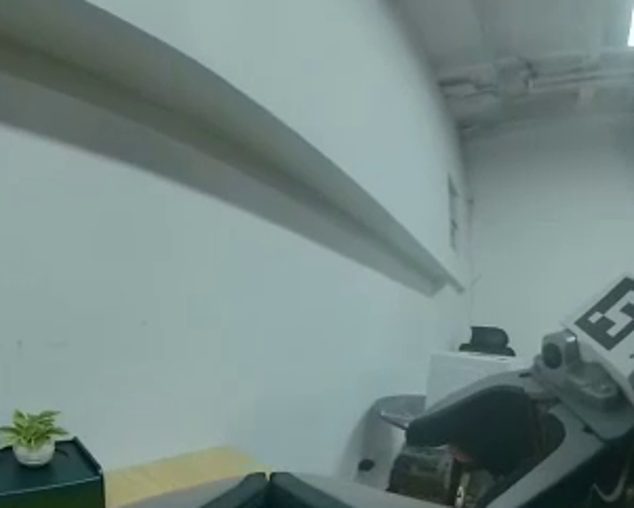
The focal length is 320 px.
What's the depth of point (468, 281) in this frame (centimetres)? Roughly 294.1 centimetres.
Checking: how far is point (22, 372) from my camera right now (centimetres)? Roughly 33.6 centimetres.
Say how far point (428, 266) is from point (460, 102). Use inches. Roughly 70.9 inches.
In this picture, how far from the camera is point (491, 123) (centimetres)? Roughly 308.4 centimetres.
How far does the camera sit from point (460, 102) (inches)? Roughly 112.3 inches.
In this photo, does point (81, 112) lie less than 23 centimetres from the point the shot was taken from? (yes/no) No.
